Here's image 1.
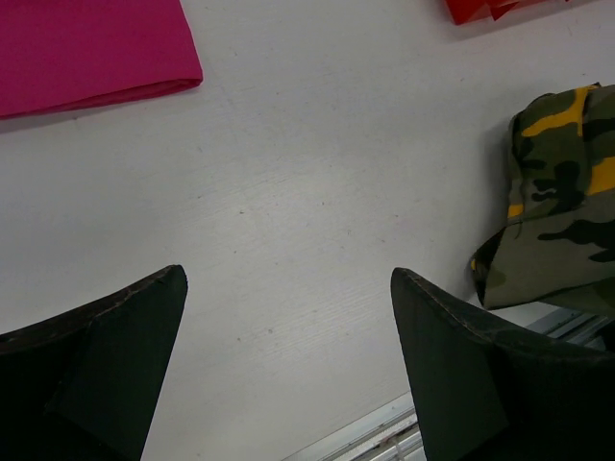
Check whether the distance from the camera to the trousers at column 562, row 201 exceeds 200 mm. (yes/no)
yes
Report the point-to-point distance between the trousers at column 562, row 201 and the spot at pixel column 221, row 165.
393 mm
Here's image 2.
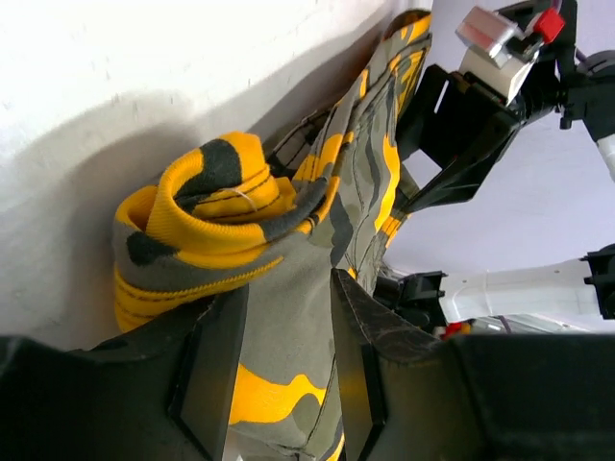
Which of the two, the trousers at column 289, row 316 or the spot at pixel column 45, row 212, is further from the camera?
the trousers at column 289, row 316
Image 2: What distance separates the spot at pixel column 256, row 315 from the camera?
144 mm
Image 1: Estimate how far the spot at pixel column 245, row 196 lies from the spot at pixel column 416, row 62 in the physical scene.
289 mm
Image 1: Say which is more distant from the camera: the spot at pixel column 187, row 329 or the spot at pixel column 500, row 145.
the spot at pixel column 500, row 145
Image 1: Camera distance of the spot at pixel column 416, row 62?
490 mm
